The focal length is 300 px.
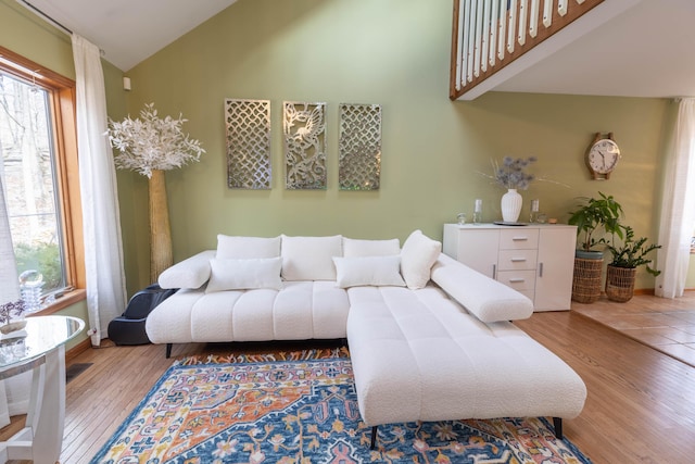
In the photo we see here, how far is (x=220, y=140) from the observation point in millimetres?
3035

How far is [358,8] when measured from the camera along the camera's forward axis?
3.02m

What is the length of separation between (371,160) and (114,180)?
2.33 metres

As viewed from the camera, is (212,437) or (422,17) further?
(422,17)

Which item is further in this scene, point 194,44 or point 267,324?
point 194,44

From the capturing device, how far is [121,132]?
2529 millimetres

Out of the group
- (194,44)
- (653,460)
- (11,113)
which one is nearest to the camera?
(653,460)

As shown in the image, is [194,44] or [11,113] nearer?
[11,113]

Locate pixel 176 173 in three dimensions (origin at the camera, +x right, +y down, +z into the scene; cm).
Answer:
(-171, -58, 303)

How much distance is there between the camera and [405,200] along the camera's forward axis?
3287 millimetres

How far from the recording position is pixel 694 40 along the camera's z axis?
2209 mm

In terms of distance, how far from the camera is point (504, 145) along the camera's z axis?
11.0 ft

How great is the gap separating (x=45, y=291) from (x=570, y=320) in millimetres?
4500

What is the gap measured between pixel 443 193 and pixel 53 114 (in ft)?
11.4

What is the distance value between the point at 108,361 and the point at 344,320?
1.75 metres

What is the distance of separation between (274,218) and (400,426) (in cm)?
221

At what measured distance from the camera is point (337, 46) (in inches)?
120

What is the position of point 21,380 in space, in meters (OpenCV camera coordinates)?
(-1.82, 0.83, 1.69)

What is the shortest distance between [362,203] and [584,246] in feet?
8.62

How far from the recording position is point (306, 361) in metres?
2.19

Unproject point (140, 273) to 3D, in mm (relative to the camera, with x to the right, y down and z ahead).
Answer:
(-2112, 421, 3104)

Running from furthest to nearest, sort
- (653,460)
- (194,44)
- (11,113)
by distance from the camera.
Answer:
(194,44)
(11,113)
(653,460)

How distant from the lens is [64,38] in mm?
2215
